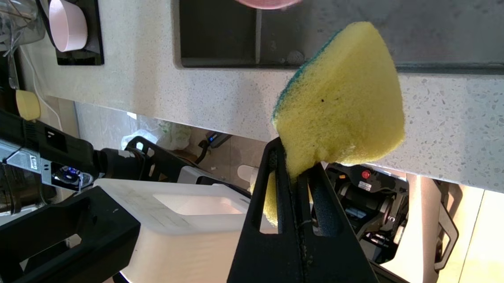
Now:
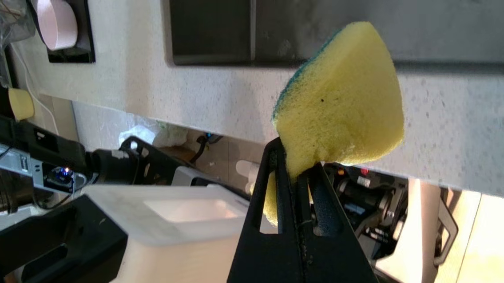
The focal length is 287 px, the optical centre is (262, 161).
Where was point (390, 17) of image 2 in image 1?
[392, 23]
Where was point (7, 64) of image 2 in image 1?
[16, 66]
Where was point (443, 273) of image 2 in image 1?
[444, 279]
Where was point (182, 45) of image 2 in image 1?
[190, 48]
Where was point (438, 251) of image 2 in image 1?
[438, 256]
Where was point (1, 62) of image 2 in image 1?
[11, 64]
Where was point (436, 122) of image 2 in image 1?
[437, 120]
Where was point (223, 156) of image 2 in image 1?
[224, 161]
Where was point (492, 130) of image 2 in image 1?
[490, 126]
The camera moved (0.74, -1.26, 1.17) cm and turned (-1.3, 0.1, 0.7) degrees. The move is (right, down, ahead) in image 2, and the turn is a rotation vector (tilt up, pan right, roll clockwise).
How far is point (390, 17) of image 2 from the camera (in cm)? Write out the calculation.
In image 1: (392, 23)
Lens distortion: small
Corrected for the turn = (392, 23) rotated by (1.3, -0.1, -0.7) degrees = (391, 13)
Parallax in y = 13 - 17 = -4 px, too small to triangulate
Estimated depth ≈ 46.2 cm
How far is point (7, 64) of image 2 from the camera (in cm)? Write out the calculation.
In image 1: (16, 66)
Lens distortion: small
Corrected for the turn = (16, 66) rotated by (1.3, -0.1, -0.7) degrees = (12, 62)
Parallax in x = 12 - 7 = 5 px, too small to triangulate
Estimated depth ≈ 109.7 cm
